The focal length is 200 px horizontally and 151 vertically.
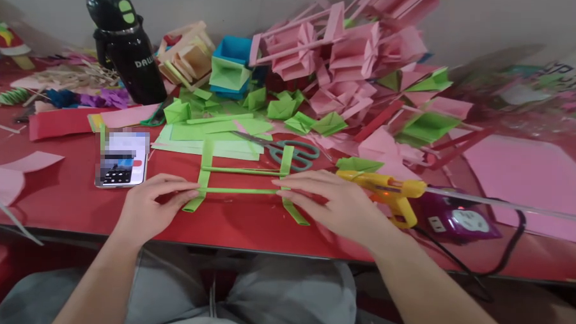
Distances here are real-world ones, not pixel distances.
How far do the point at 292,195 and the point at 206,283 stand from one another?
1.134ft

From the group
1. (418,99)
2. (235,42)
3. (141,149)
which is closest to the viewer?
(141,149)

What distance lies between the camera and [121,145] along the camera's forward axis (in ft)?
0.972

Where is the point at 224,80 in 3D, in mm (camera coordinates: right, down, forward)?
(-135, -235, 430)

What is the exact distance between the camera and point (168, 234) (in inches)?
9.44

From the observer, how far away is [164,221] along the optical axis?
0.216 meters

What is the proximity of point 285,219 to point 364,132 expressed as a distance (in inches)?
11.05

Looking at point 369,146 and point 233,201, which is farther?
point 369,146

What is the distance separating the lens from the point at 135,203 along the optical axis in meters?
0.197

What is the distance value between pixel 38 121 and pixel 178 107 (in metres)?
0.289

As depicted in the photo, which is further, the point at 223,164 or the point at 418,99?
the point at 418,99

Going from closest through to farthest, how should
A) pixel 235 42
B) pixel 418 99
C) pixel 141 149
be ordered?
pixel 141 149 < pixel 235 42 < pixel 418 99

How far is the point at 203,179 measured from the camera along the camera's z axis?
0.320m

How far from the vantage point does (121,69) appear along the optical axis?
318 mm

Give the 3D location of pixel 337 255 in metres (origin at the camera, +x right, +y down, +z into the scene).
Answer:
(0.063, 0.173, 0.316)

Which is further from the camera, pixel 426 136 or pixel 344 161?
pixel 426 136

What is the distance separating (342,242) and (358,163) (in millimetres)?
167

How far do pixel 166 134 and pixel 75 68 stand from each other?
41.5 centimetres

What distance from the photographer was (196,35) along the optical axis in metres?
0.396

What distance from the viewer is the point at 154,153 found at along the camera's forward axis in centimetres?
32.7

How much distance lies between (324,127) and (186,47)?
375mm

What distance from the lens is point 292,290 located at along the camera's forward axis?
0.362 metres

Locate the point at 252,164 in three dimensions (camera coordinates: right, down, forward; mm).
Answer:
(-64, 5, 372)
